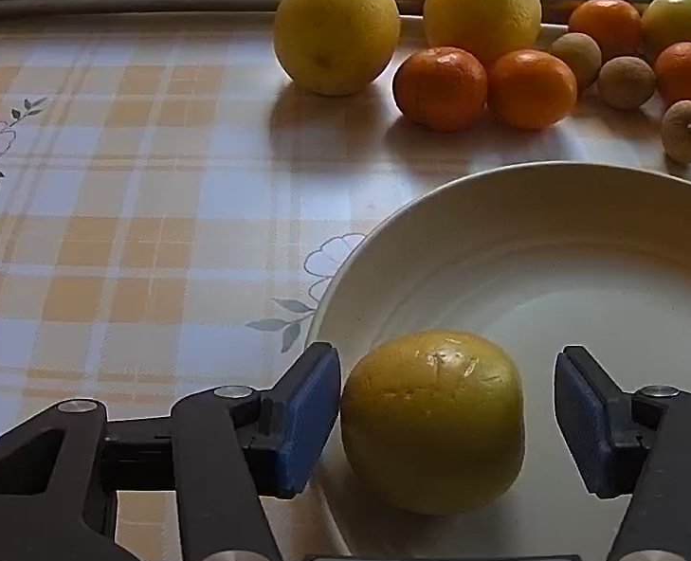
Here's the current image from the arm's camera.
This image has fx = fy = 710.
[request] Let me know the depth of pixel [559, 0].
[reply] 34.9 centimetres
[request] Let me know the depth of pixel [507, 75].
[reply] 28.4 centimetres
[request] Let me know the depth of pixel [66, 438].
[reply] 9.2 centimetres
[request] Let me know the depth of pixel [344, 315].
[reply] 20.0 centimetres
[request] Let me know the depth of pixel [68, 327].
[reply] 21.8 centimetres
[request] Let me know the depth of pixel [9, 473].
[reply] 8.7 centimetres
